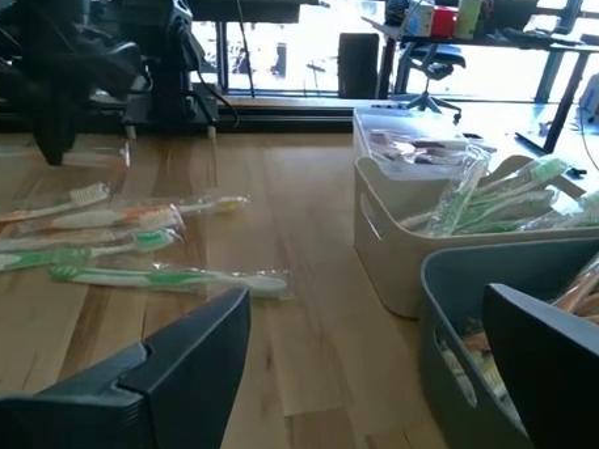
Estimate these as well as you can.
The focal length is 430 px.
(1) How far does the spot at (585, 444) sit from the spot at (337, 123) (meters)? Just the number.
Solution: 0.634
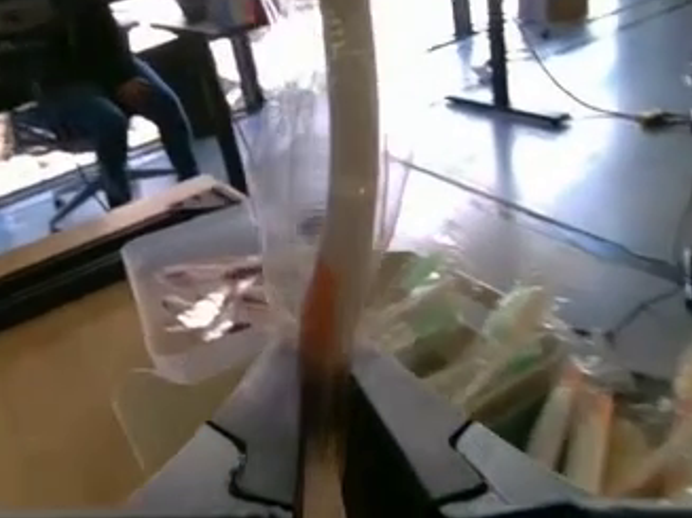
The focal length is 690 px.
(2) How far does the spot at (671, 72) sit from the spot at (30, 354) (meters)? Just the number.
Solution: 3.366
